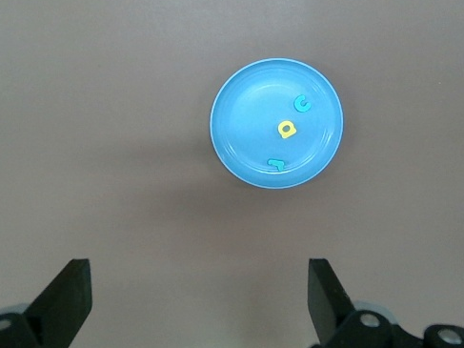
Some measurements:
Prompt: pointing line of jaws within 5 centimeters of the blue plate at column 276, row 118
(Y/N)
Response: N.

Prompt: How far ahead of the fingertips, in the direction they point, is the blue plate at column 276, row 118 in centimetres?
Response: 40.7 centimeters.

